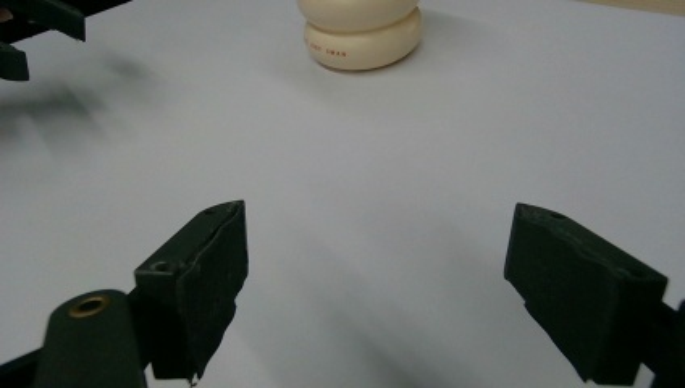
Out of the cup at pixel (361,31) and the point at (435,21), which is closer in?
The cup at pixel (361,31).
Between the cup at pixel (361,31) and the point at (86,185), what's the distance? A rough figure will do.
9 in.
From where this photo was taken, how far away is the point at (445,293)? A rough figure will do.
6 in.
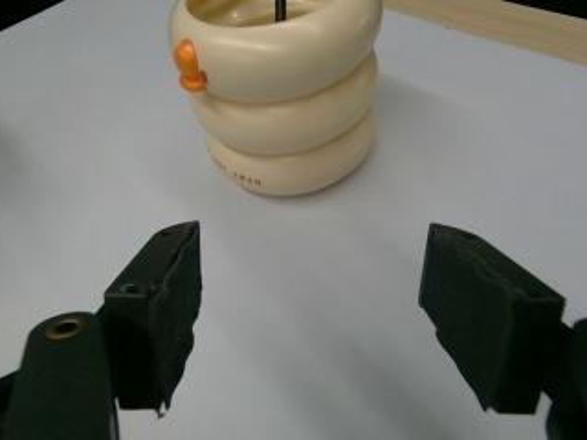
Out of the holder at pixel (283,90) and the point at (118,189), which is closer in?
The holder at pixel (283,90).
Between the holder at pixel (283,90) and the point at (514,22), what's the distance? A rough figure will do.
10 in.
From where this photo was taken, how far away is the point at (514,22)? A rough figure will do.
12 in.
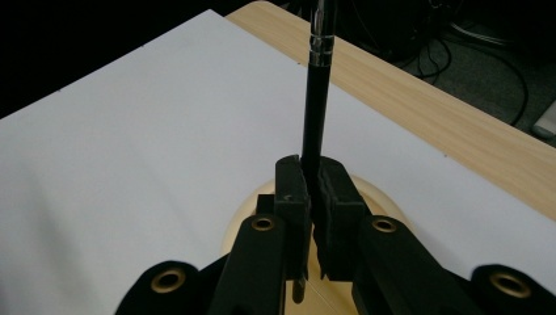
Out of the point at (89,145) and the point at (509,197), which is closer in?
The point at (509,197).
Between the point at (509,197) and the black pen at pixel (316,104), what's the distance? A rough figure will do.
10 in.
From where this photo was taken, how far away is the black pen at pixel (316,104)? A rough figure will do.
3 in.
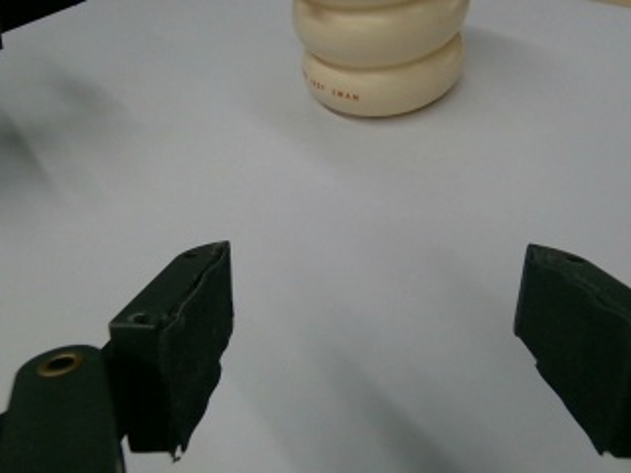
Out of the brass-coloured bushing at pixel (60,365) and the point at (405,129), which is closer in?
The brass-coloured bushing at pixel (60,365).
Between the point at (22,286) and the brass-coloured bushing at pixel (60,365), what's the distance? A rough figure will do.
8 in.
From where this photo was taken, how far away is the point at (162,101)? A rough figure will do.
12 in.
